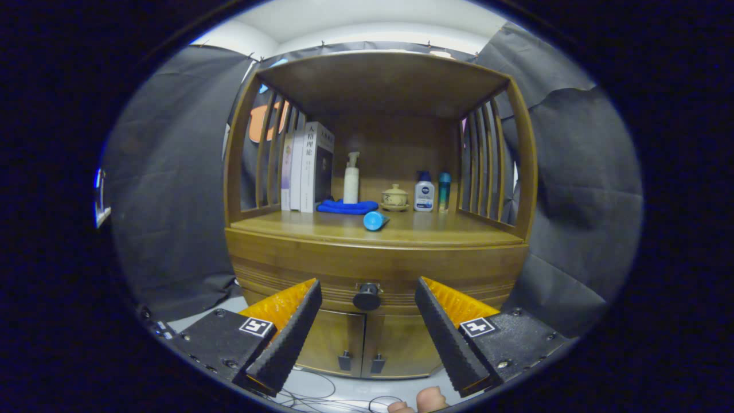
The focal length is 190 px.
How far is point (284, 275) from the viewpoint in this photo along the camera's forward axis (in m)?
0.26

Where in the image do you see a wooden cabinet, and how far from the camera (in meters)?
(378, 263), 0.246 meters

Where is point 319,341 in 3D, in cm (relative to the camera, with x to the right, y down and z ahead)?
(-11.0, 31.5, 27.2)

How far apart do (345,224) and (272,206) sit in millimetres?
218

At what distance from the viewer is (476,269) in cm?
23.6

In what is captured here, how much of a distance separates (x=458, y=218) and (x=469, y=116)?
1.193ft

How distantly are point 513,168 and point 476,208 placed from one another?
63.8 cm

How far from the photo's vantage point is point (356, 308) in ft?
0.84

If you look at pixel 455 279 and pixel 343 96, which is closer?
pixel 455 279

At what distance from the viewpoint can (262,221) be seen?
317 millimetres

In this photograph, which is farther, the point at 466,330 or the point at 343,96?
the point at 343,96

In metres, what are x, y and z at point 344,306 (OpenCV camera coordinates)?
(-0.045, 0.181, 0.257)

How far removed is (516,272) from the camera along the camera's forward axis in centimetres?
23.1

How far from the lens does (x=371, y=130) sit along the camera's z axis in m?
0.55

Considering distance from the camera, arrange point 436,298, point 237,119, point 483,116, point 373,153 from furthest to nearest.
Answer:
1. point 373,153
2. point 483,116
3. point 237,119
4. point 436,298

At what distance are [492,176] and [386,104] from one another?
373 mm

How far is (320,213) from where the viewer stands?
0.45m

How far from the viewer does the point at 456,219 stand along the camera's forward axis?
1.375 feet
